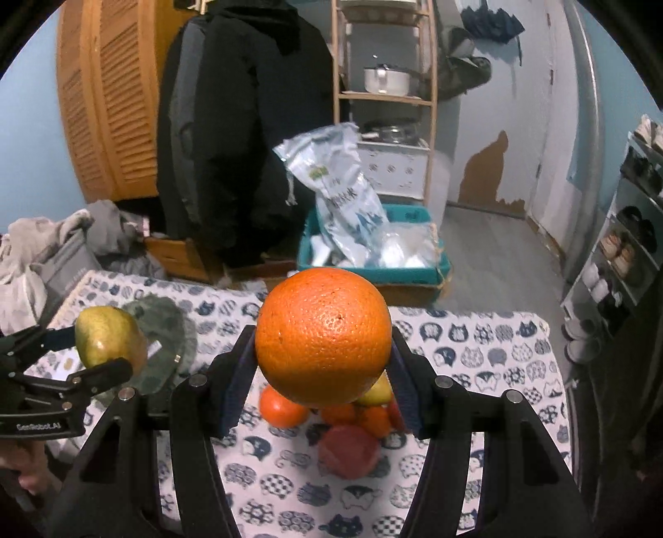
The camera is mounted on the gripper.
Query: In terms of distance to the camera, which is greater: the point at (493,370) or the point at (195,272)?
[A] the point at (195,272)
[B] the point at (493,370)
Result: A
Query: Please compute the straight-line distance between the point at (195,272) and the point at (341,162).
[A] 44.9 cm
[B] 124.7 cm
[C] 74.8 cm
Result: C
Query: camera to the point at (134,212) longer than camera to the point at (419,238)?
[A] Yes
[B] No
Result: A
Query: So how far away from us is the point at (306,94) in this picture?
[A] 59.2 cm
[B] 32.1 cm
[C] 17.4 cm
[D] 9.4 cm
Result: A
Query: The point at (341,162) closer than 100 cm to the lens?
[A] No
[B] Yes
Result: B
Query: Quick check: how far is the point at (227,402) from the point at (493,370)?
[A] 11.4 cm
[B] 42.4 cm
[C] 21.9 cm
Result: B
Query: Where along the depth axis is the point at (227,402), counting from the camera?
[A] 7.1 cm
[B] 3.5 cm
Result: A
